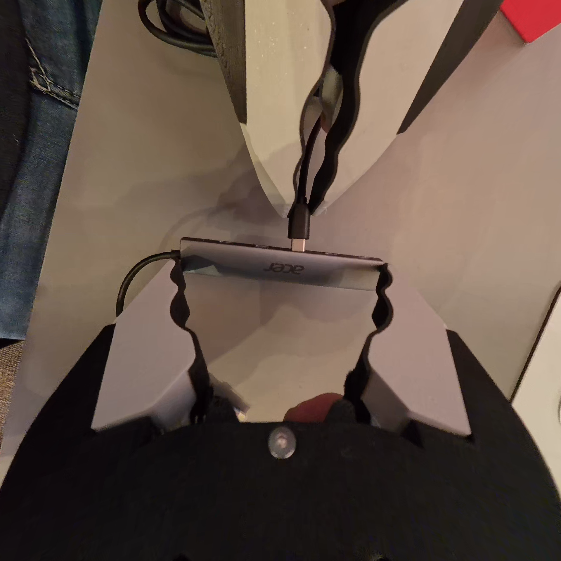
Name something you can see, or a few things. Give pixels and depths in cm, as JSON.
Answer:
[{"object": "slim grey hub", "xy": [230, 261], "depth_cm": 13.9}, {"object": "plug", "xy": [299, 224], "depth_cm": 13.7}]

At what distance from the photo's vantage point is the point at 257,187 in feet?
0.58

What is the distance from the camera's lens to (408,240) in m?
0.19

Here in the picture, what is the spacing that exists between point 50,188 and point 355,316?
282 millimetres

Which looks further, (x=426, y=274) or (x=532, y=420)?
(x=532, y=420)

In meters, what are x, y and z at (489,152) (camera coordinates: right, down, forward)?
(0.166, -0.102, 0.187)

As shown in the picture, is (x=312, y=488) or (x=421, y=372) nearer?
(x=312, y=488)

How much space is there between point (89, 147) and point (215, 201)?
3.62 inches

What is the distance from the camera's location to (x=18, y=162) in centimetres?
18.9

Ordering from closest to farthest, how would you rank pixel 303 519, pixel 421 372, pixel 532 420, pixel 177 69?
pixel 303 519 < pixel 421 372 < pixel 177 69 < pixel 532 420

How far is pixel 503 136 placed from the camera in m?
0.18

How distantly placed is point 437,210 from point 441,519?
205 millimetres

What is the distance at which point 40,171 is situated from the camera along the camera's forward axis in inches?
7.75

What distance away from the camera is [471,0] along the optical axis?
7.2 cm

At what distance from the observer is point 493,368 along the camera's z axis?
21.4 centimetres

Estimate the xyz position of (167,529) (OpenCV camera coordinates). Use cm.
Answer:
(-1.9, 4.1, 3.9)

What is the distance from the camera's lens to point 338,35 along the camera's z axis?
0.320ft

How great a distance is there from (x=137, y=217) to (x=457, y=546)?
21.1cm
